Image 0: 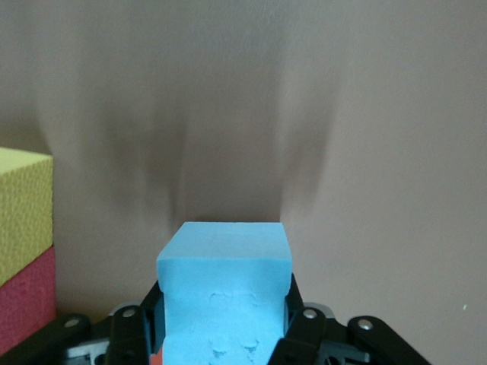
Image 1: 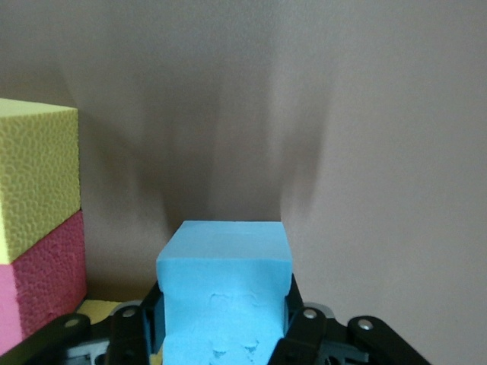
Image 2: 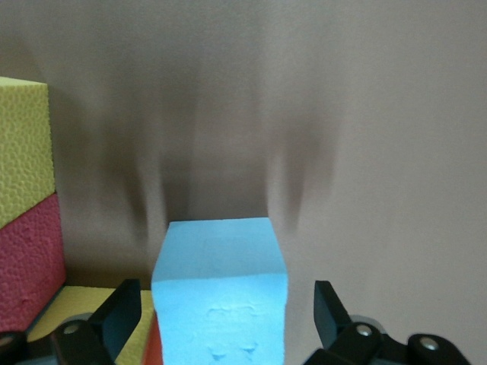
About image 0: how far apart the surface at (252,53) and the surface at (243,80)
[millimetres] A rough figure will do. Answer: Around 15 mm
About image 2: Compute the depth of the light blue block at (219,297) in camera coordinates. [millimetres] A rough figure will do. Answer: Around 124 mm
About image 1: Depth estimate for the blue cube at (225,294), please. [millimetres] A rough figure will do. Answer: Around 131 mm
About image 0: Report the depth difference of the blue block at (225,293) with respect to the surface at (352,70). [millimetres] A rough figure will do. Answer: Around -35 mm
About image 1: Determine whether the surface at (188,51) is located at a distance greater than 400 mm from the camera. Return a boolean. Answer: False
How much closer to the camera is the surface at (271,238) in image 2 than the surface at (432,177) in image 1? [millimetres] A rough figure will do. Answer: 26 mm
